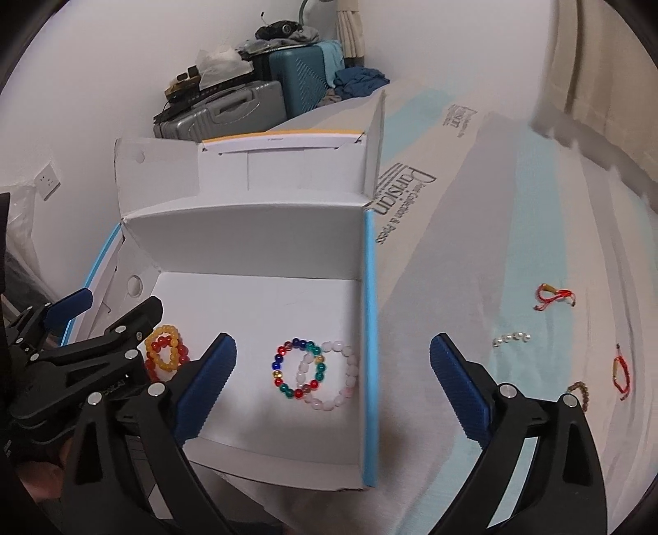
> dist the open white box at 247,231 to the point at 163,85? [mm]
~867 mm
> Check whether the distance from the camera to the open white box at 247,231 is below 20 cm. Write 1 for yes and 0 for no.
0
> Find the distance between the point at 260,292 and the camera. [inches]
The camera is 12.7 in from the point at 260,292.
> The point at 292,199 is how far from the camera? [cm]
The camera is 24.4 cm from the point at 292,199.
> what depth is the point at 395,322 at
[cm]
Depth: 29.0 cm.
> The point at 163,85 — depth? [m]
Depth: 0.575 m.
